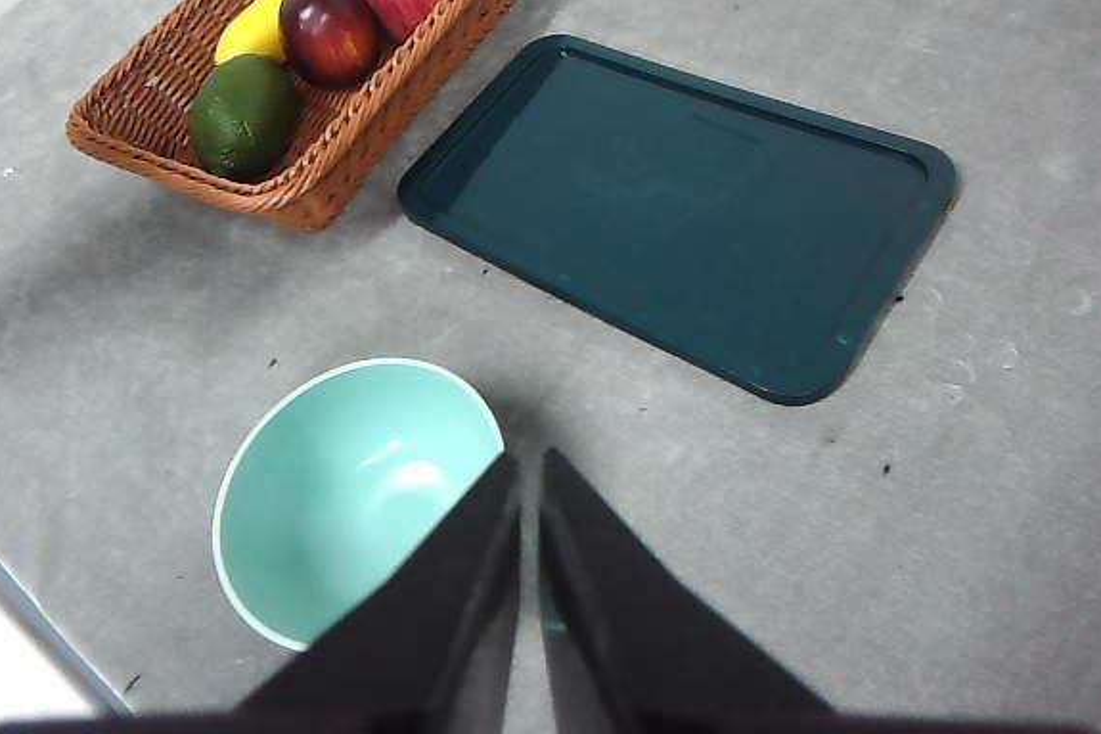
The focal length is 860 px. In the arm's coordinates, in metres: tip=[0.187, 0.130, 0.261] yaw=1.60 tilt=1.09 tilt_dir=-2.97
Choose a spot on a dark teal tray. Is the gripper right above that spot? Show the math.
Dark teal tray: pixel (741, 227)
Where the gripper would land: below the image
Offset right in the image ≈ 0.053 m
Offset up in the image ≈ 0.243 m
Image right, in the arm's axes = (cos(yaw), sin(yaw)) = (cos(1.60), sin(1.60)) = (-0.029, 1.000)
Image up, in the arm's axes = (-sin(yaw), cos(yaw)) = (-1.000, -0.029)
Move = offset right × image right + offset up × image up = 0.053 × (-0.029, 1.000) + 0.243 × (-1.000, -0.029) = (-0.245, 0.046) m
New position = tip + move = (0.187, 0.130) + (-0.245, 0.046) = (-0.058, 0.176) m
Length of the move = √((-0.245)² + 0.046²) = 0.249 m
Lined up (within 0.02 m)? 0.249 ≥ 0.02, so no
